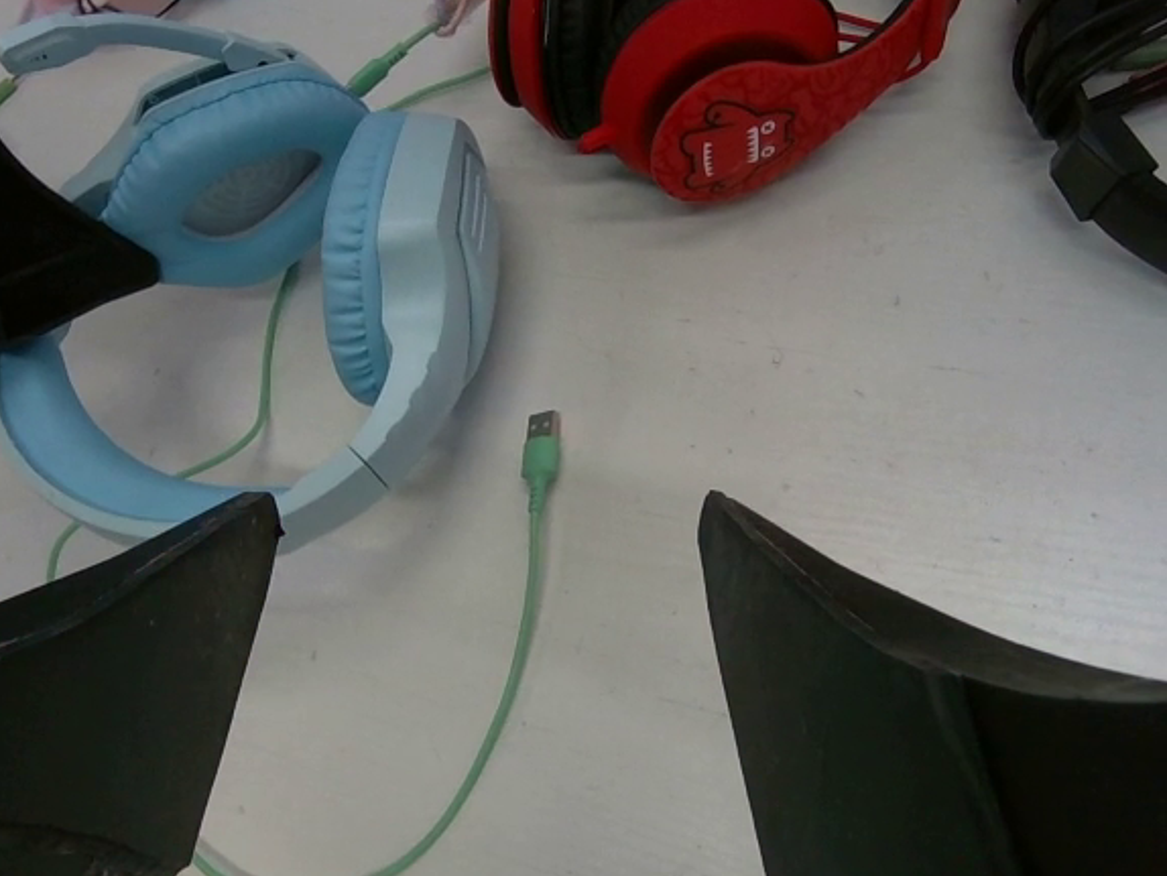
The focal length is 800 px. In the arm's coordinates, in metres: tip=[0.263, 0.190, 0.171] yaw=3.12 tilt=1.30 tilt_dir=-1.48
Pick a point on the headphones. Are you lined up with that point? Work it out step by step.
Headphones: pixel (706, 72)
Going straight down, the gripper lands at: (661, 630)
Error right in the picture ≈ 0.043 m
Error up in the picture ≈ 0.171 m
Picture right, in the arm's axes = (cos(yaw), sin(yaw)) = (cos(3.12), sin(3.12)) = (-1.000, 0.022)
Picture up, in the arm's axes = (-sin(yaw), cos(yaw)) = (-0.022, -1.000)
Move = error right × picture right + error up × picture up = 0.043 × (-1.000, 0.022) + 0.171 × (-0.022, -1.000) = (-0.047, -0.170) m
Target = tip + move = (0.263, 0.190) + (-0.047, -0.170) = (0.216, 0.020) m
Length of the move = √((-0.047)² + (-0.170)²) = 0.176 m
Lined up (within 0.02 m)? 0.176 ≥ 0.02, so no
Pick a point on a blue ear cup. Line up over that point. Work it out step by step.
Blue ear cup: pixel (222, 183)
Going straight down, the gripper lands at: (661, 630)
Error right in the picture ≈ -0.149 m
Error up in the picture ≈ 0.172 m
Picture right, in the arm's axes = (cos(yaw), sin(yaw)) = (cos(3.12), sin(3.12)) = (-1.000, 0.022)
Picture up, in the arm's axes = (-sin(yaw), cos(yaw)) = (-0.022, -1.000)
Move = error right × picture right + error up × picture up = -0.149 × (-1.000, 0.022) + 0.172 × (-0.022, -1.000) = (0.145, -0.175) m
Target = tip + move = (0.263, 0.190) + (0.145, -0.175) = (0.408, 0.015) m
Length of the move = √(0.145² + (-0.175)²) = 0.227 m
Lined up to begin with (within 0.02 m)? 0.227 ≥ 0.02, so no
